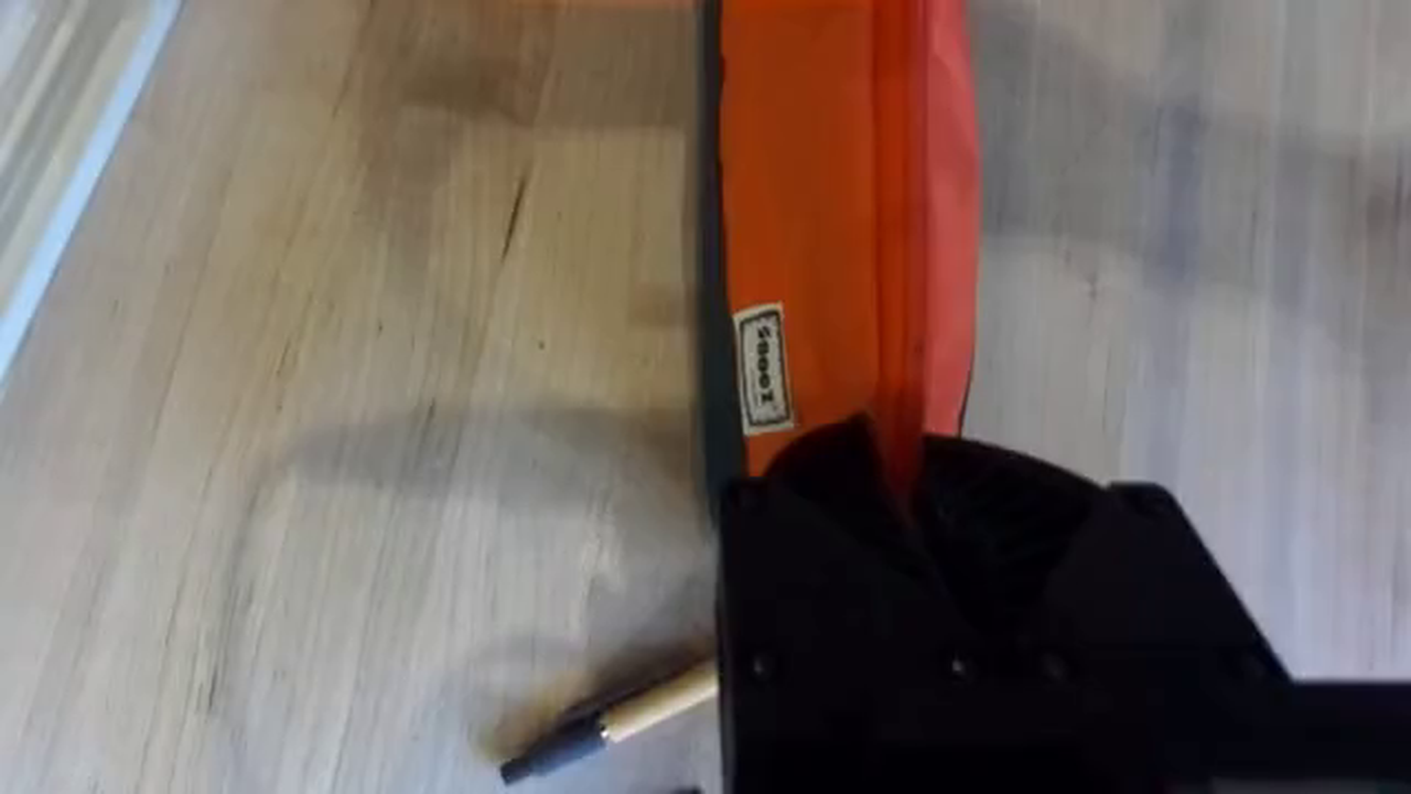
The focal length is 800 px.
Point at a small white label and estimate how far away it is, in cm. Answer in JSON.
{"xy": [766, 409], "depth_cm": 22.8}
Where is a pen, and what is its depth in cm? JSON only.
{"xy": [649, 706], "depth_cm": 24.7}
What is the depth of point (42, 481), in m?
0.245
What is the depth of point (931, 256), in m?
0.199
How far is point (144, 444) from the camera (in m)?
0.250
